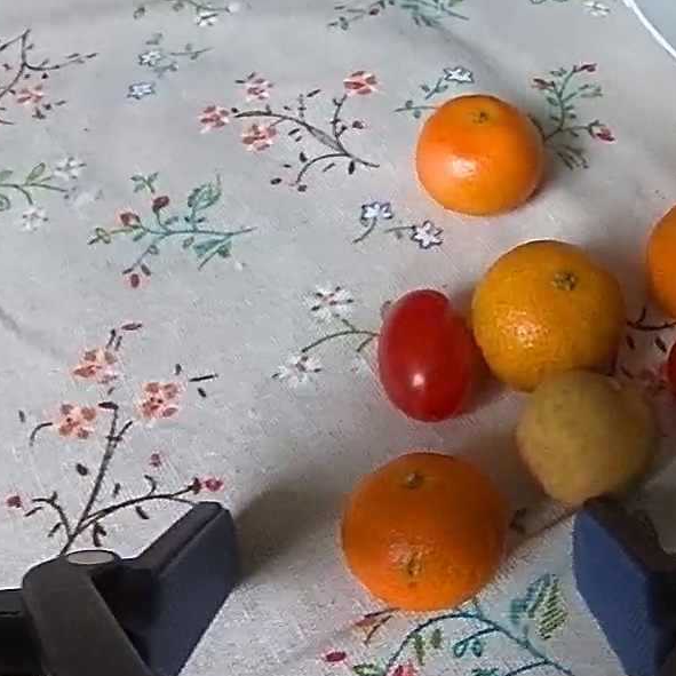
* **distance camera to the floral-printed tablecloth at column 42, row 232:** 22 cm
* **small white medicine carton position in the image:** Not in frame
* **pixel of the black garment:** Can't see any black garment
